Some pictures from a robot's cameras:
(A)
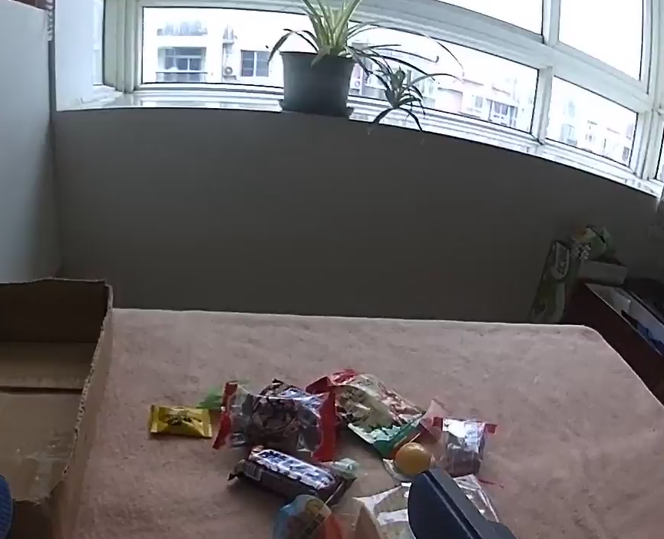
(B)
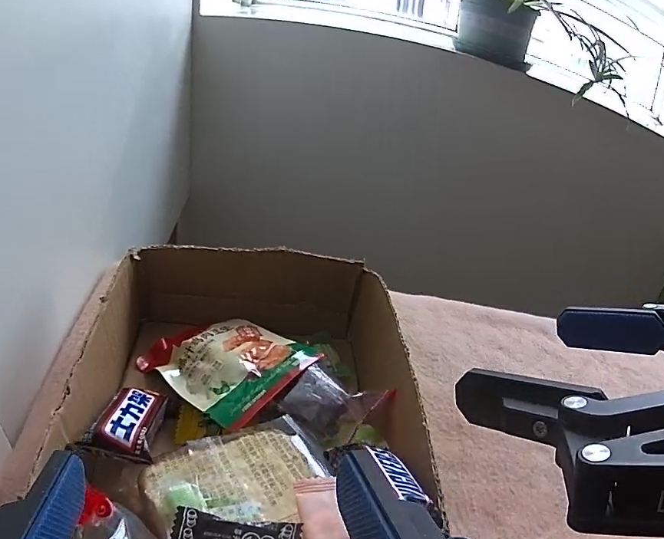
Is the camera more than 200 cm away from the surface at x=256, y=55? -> nope
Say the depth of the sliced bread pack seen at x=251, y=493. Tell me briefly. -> The depth is 18.4 cm.
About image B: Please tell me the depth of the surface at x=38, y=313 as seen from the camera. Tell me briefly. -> Looks like 25.8 cm.
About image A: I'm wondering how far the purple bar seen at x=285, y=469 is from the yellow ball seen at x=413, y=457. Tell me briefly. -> Close to 10.1 cm.
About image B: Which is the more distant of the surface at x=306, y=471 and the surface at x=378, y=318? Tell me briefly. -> The surface at x=378, y=318 is more distant.
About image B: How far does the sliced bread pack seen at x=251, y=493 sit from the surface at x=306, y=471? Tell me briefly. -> Estimated: 2.6 cm.
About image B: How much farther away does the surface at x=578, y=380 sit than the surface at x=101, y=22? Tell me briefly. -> 6.2 cm behind.
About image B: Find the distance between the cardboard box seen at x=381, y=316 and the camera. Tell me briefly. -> I'd say 29.4 cm.
